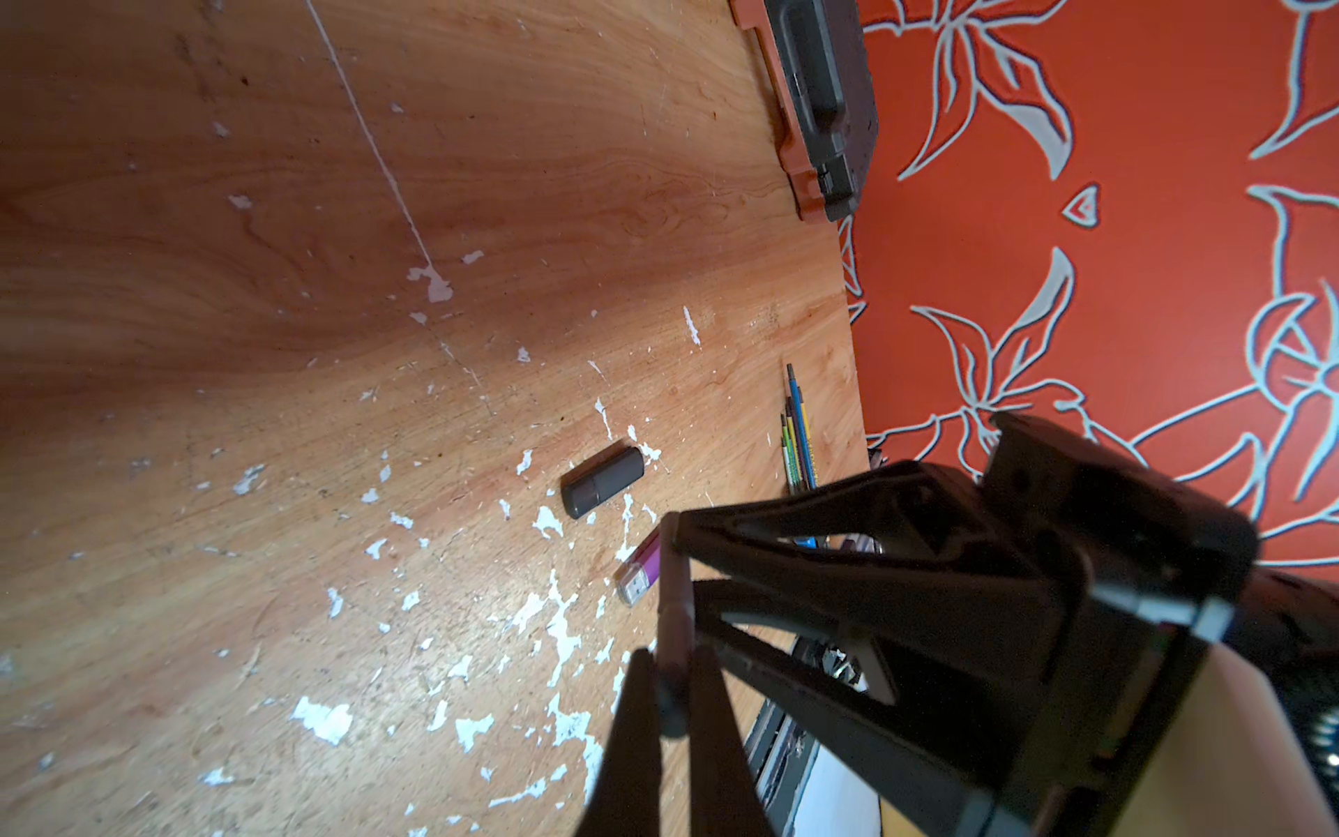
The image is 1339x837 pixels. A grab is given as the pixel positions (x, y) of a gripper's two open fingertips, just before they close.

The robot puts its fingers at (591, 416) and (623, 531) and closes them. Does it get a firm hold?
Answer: Yes

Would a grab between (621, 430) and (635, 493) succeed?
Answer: Yes

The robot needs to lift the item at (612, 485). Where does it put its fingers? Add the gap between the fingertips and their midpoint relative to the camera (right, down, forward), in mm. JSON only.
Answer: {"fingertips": [[593, 442], [612, 514]], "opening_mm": 39, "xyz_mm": [-39, 36, 246]}

